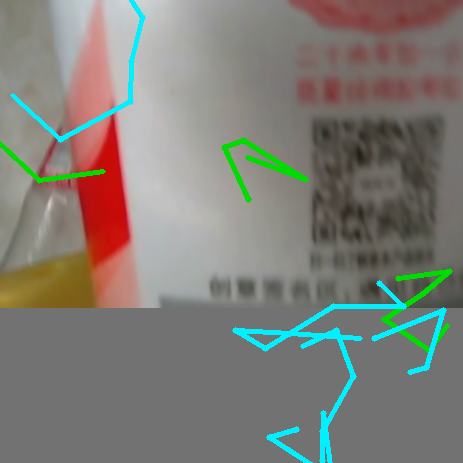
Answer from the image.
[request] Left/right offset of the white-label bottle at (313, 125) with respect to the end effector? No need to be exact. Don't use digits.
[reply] Right by three millimetres
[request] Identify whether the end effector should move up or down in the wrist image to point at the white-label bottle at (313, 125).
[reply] Up
